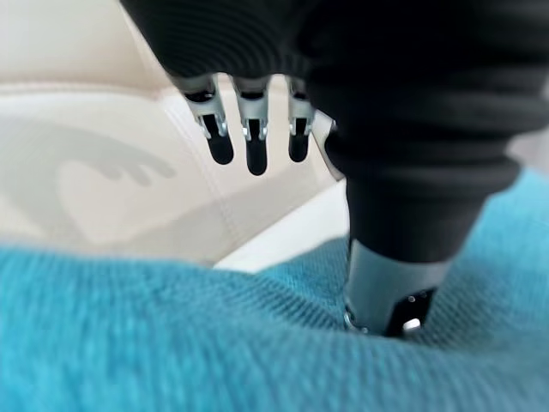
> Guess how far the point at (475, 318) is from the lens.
0.083 metres
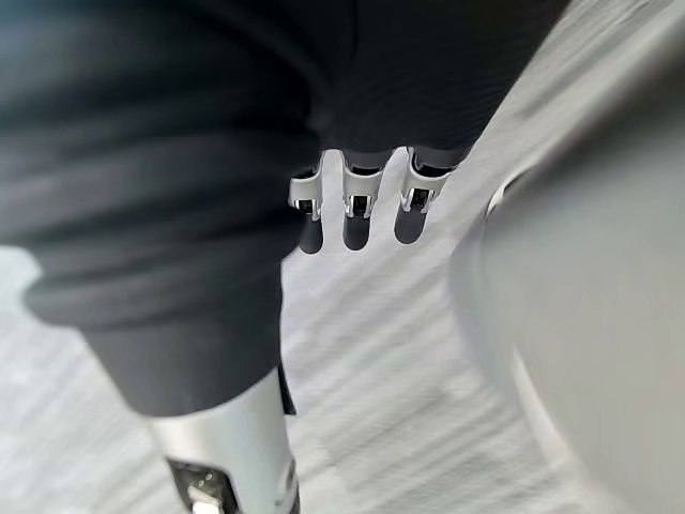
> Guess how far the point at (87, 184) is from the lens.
0.039 metres
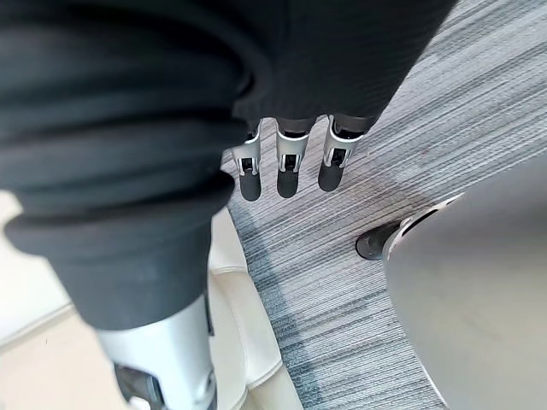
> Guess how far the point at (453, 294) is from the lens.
0.139 metres
